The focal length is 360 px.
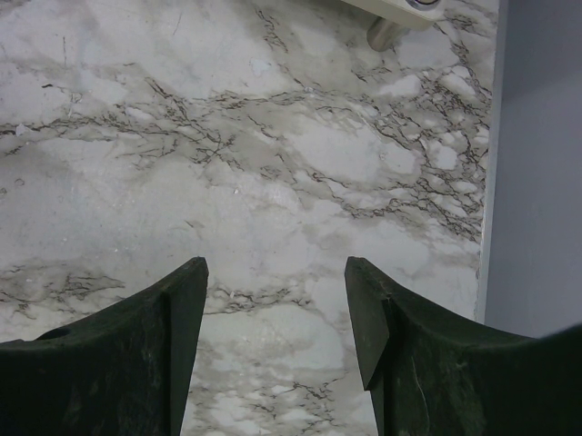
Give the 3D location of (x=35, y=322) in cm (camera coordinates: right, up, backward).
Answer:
(-18.0, -7.2, -24.7)

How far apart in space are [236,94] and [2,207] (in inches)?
7.26

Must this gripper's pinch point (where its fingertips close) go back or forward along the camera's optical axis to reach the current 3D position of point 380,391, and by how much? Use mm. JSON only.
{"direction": "back", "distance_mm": 51}

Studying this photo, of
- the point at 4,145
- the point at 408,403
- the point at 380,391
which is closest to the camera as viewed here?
the point at 408,403

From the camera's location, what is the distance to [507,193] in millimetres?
324

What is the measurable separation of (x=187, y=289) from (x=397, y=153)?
0.778 ft

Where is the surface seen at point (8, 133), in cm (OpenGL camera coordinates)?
(-19.9, 6.1, -24.7)

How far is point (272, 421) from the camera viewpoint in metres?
0.28

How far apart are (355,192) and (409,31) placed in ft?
0.49

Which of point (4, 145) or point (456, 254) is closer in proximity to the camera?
point (4, 145)

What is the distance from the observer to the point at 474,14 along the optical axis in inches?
12.69

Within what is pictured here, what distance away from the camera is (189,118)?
0.27 m

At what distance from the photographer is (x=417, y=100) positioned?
0.31 m

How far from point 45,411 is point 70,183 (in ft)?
0.79

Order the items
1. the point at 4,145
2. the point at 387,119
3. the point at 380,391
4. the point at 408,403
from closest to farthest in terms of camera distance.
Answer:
1. the point at 408,403
2. the point at 380,391
3. the point at 4,145
4. the point at 387,119

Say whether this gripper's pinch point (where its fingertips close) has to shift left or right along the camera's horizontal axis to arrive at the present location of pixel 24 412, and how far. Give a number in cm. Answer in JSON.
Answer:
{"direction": "left", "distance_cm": 3.2}

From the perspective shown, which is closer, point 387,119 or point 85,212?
point 85,212

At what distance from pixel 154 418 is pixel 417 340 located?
68 mm

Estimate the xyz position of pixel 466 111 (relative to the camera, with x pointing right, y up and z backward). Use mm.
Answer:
(156, 97, -319)

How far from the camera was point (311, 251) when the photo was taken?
0.29m

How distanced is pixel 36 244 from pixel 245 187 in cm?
15.3

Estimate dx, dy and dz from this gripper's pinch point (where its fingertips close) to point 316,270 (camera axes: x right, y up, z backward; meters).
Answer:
(0.025, -0.022, -0.139)

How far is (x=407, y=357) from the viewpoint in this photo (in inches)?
2.99

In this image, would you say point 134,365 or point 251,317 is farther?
point 251,317

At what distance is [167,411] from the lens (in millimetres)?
99

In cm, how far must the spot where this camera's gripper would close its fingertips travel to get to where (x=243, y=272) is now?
13.3

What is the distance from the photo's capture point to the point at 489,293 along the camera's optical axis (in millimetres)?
331
